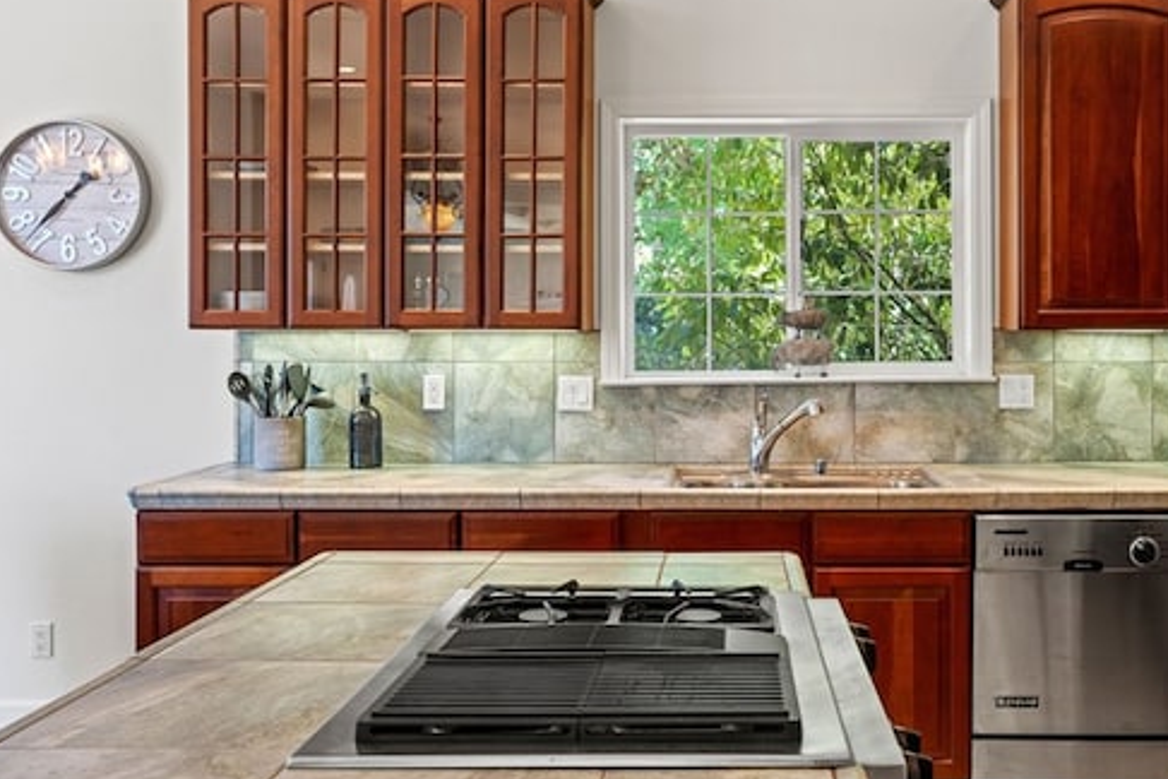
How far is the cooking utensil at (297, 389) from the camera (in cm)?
369.1
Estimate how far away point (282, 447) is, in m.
3.613
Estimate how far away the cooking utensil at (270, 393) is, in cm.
366.2
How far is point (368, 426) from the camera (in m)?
3.709
